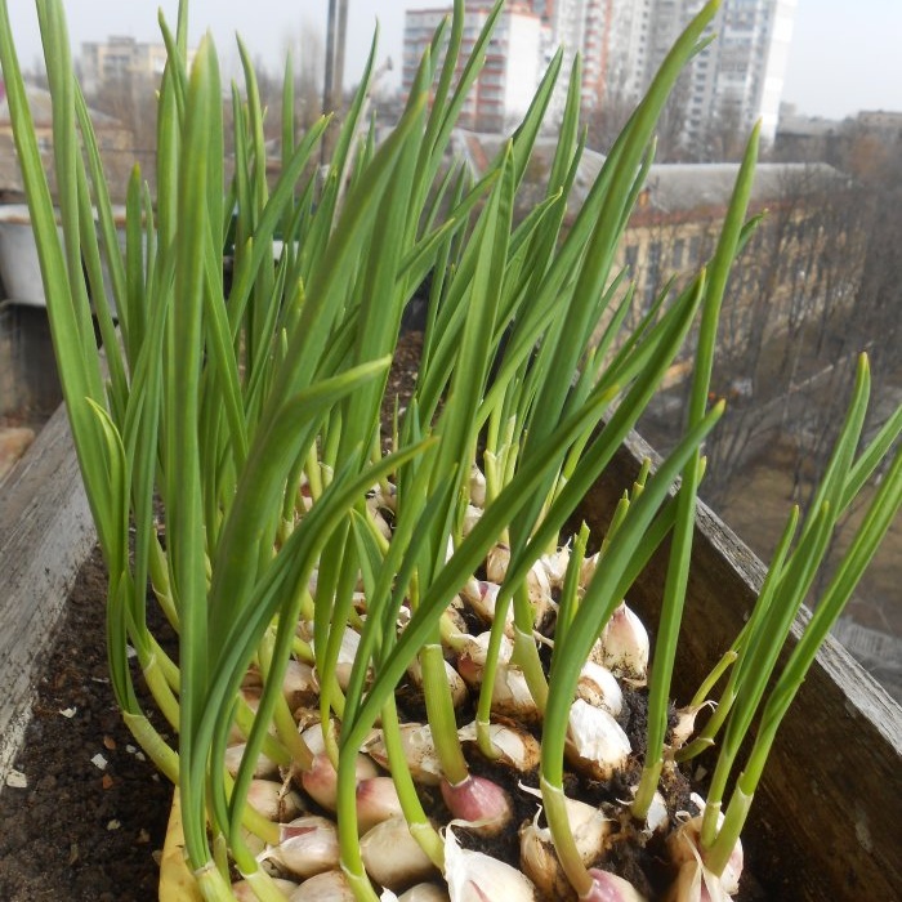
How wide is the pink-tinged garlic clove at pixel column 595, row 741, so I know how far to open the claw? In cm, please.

I'd put it at 1.9 centimeters.

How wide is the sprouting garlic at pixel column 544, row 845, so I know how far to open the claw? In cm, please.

2.7 centimeters or so.

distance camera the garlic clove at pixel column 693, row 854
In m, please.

Approximately 0.385 meters.

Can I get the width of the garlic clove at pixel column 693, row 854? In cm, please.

Roughly 2.5 centimeters.

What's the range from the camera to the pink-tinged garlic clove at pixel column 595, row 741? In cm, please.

Roughly 41.6 centimeters from the viewpoint.

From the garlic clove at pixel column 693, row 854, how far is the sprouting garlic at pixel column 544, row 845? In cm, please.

Estimated: 4.2 centimeters.

